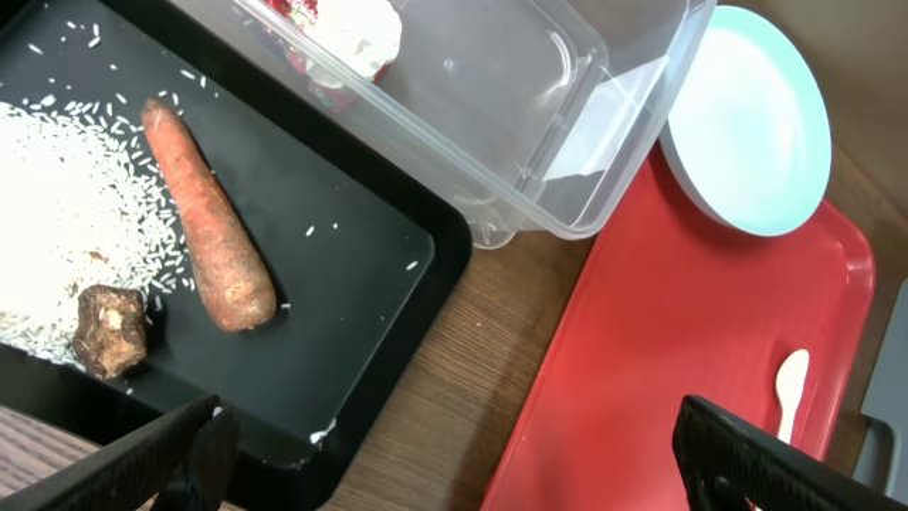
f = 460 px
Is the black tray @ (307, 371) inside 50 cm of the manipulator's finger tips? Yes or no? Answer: Yes.
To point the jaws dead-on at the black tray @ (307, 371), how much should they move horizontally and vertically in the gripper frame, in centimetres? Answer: Move 8.6 cm left and 10.8 cm down.
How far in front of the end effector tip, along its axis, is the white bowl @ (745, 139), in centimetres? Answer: It's 32.1 cm.
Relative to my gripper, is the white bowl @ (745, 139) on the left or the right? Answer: Right, no doubt.
